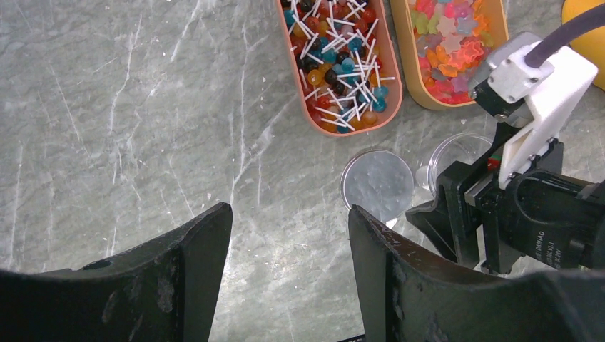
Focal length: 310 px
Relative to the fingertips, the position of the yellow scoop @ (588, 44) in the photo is higher.
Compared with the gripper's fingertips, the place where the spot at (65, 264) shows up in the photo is lower.
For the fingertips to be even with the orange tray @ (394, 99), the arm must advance 0.184 m.
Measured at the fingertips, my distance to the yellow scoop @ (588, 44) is 0.423 m.
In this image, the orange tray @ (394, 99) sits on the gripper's right.
